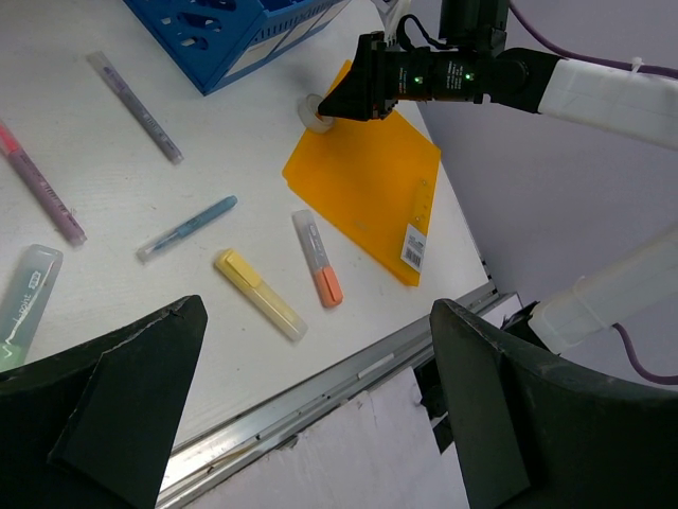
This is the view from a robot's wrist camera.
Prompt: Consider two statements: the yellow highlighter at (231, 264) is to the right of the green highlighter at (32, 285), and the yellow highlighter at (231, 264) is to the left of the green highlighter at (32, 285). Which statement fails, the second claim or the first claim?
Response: the second claim

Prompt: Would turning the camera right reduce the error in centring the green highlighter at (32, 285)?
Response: no

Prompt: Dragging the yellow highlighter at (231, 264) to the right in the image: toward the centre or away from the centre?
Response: toward the centre

